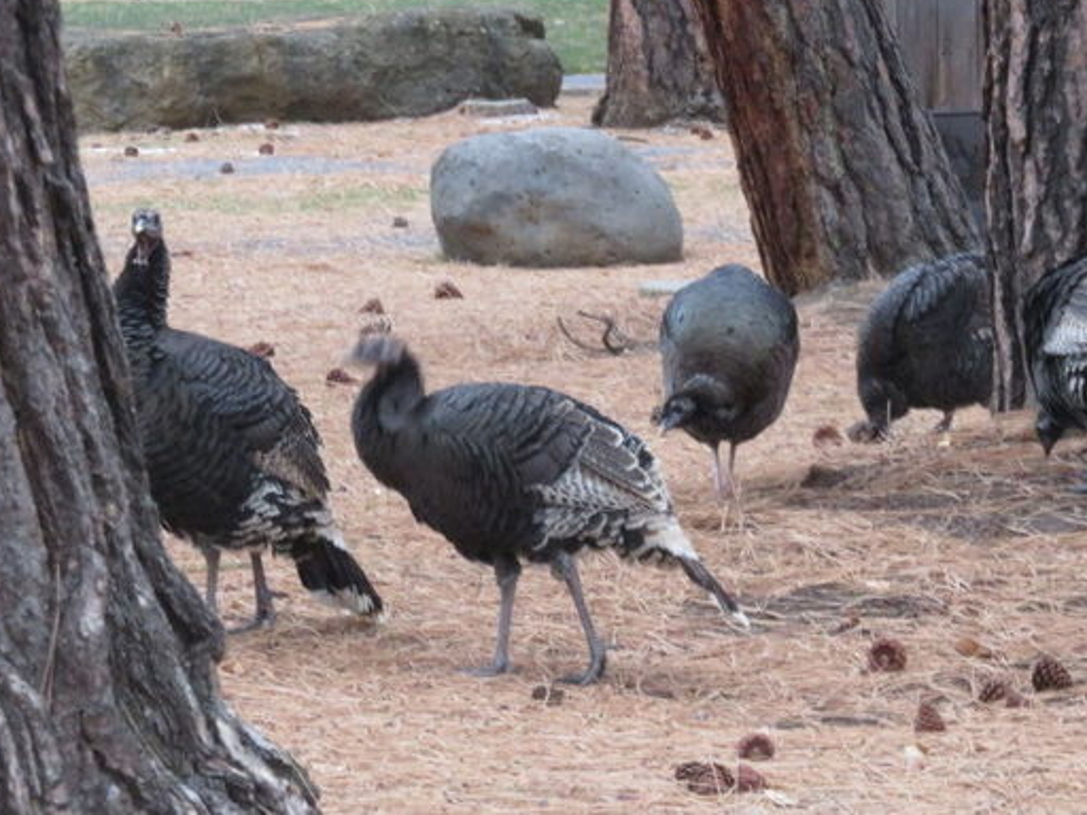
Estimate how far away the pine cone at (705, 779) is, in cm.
910.9
